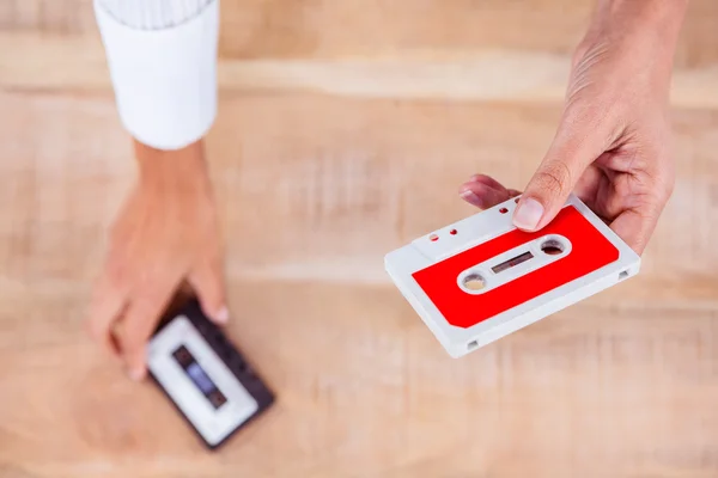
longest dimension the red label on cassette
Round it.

0.10 m

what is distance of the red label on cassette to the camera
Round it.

0.73 m

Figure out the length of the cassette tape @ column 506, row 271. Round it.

0.12 m

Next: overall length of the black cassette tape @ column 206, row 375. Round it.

0.09 m

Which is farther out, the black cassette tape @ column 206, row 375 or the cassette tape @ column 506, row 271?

the black cassette tape

